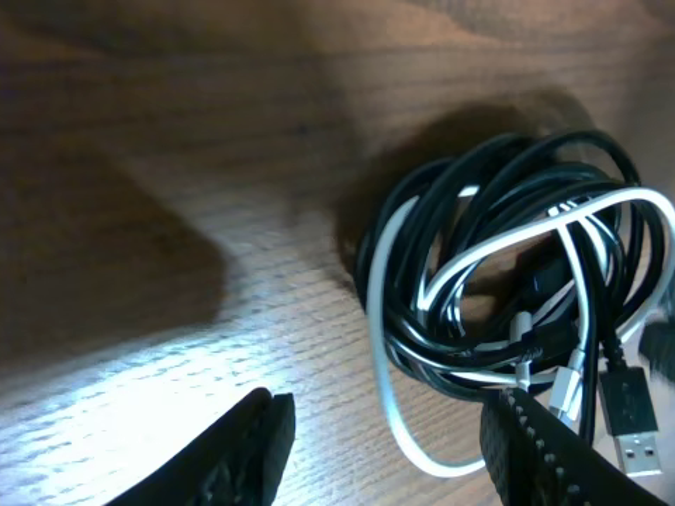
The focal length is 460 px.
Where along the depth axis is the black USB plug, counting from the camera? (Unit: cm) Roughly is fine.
13 cm.
